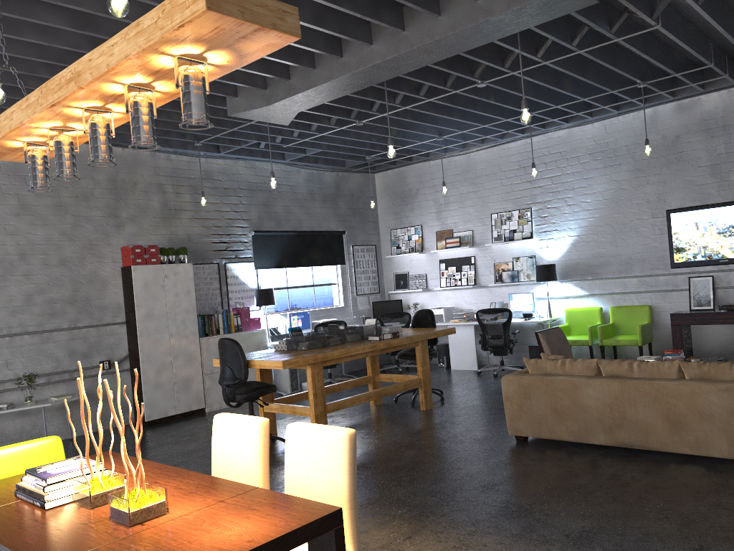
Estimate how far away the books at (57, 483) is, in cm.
276.2
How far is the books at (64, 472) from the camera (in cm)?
276.2
